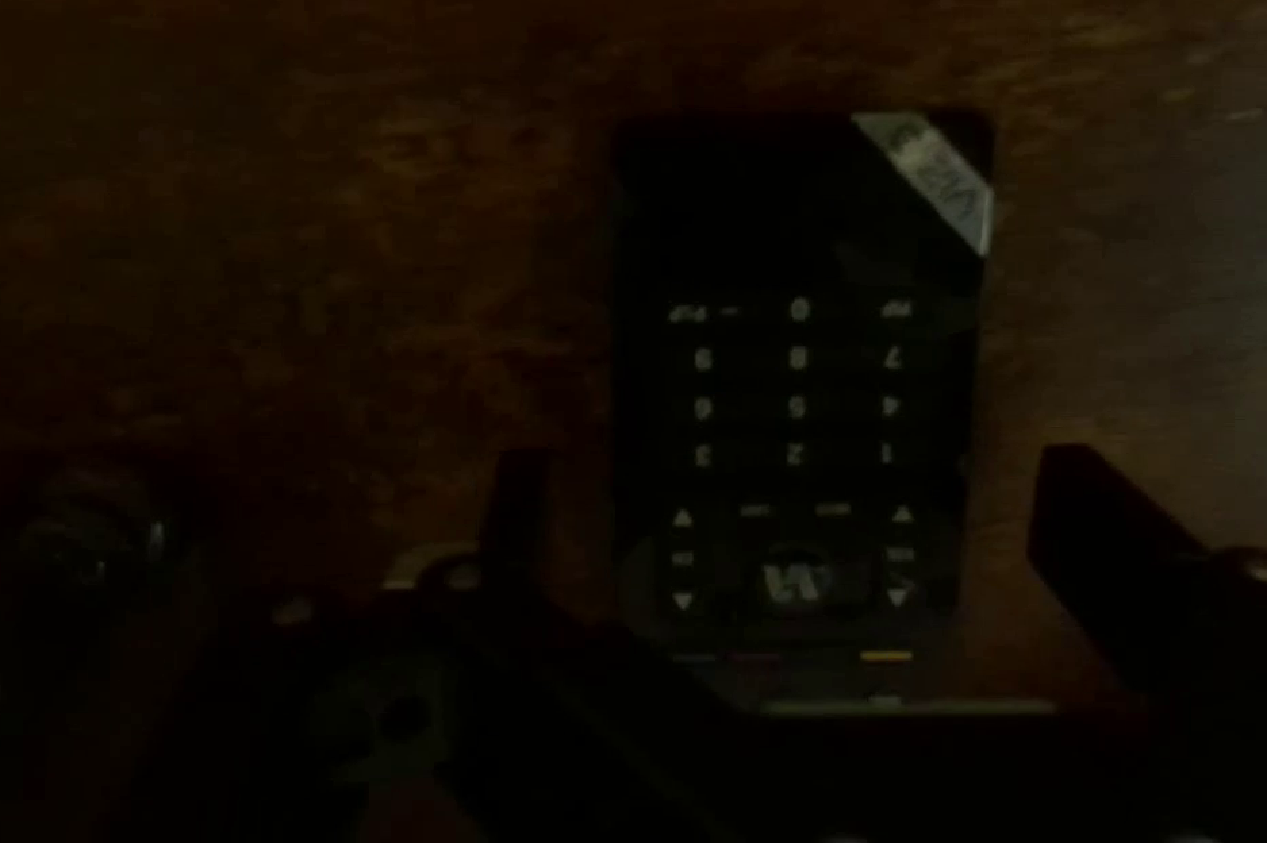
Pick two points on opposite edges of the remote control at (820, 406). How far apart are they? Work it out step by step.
Real size ≈ 5.3 cm
Edge pixels: (614, 406), (970, 406)
Apparent size = 970 - 614 = 356 px
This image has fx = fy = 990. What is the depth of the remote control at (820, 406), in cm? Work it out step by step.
Distance = focal length · real size / apparent size = 990 · 5.3 / 356 = 14.7 cm
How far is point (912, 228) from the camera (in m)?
0.14
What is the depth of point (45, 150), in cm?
16.4
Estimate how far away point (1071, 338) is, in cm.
17.3
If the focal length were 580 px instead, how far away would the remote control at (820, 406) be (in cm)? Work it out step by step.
Distance = focal length · real size / apparent size = 580 · 5.3 / 356 = 8.6 cm
